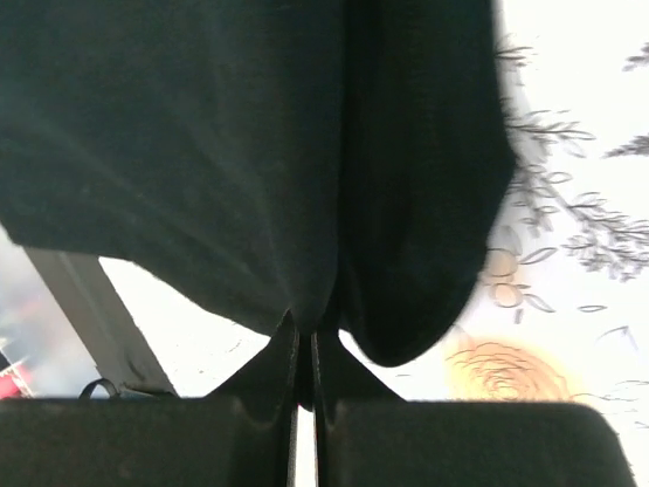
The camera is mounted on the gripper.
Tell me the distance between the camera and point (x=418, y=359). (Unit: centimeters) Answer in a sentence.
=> It's about 16.4 centimeters away.
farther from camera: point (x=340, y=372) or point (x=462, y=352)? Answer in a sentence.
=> Point (x=462, y=352) lies farther out.
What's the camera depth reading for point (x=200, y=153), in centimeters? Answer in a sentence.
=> It's about 15.8 centimeters away.
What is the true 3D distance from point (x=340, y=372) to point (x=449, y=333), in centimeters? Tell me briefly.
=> Roughly 7.0 centimeters.
